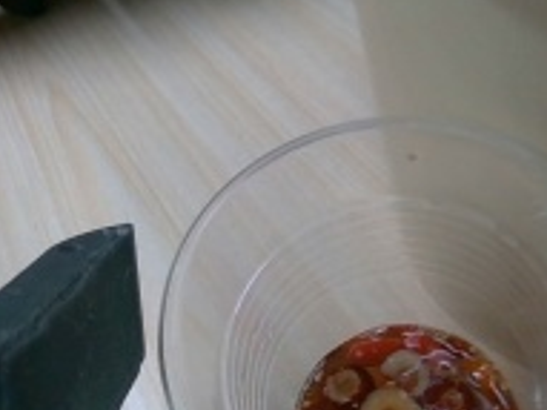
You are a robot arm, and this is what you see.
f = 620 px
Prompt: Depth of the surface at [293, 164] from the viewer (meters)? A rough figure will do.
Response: 0.12

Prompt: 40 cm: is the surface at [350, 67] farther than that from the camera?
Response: No

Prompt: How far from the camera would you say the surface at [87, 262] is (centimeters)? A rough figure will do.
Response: 8

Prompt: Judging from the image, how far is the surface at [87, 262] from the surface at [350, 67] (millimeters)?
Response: 208

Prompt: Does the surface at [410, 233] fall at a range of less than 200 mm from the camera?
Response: Yes

